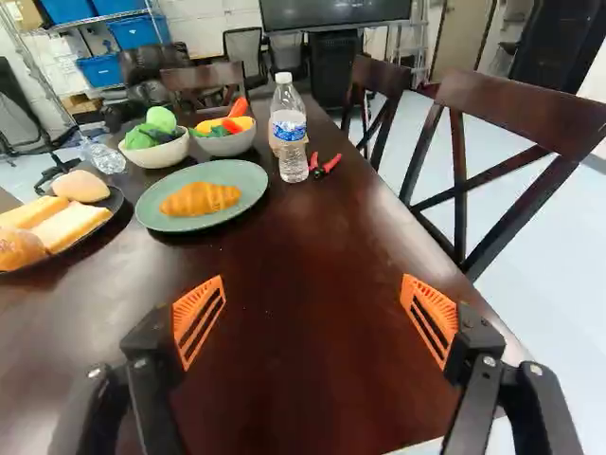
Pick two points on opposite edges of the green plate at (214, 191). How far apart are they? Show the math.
True size ≈ 24.8 cm
Edges: (137, 218), (267, 174)
Size in pixels = √((267 − 137)² + (218 − 174)²) = 137 px
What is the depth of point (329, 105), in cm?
295.7
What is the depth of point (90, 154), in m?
0.55
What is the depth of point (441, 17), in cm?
328.7
